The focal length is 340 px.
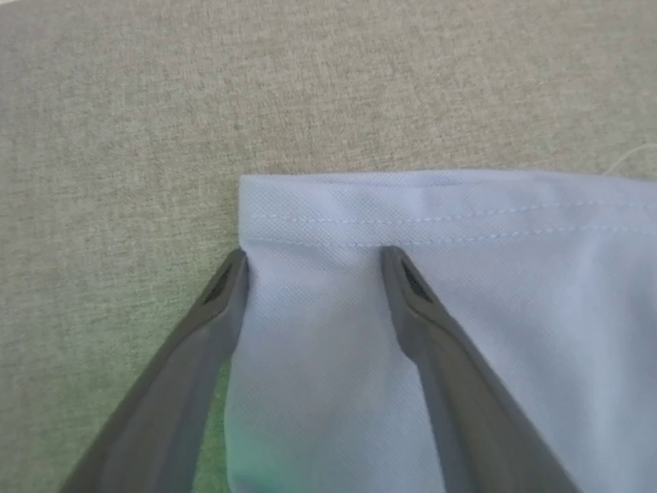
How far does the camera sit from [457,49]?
0.353 feet

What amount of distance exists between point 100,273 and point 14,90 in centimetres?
6.5

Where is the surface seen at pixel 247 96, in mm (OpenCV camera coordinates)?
(-25, -46, 99)

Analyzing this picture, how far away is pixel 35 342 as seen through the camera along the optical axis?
0.087 m

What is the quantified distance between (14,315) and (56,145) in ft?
0.169

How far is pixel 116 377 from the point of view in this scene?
8.9 cm

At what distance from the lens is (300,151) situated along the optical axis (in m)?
0.100

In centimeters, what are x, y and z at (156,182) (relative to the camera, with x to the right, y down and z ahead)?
(-5.2, -1.9, 9.5)

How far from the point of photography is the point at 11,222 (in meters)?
0.089

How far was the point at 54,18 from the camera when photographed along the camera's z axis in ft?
0.316

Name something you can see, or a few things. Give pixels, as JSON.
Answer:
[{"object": "sleeve cuff", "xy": [449, 219]}]

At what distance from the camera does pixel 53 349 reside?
0.285 feet

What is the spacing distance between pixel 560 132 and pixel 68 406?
0.168m

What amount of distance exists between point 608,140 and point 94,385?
0.565ft

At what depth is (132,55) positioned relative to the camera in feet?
0.314
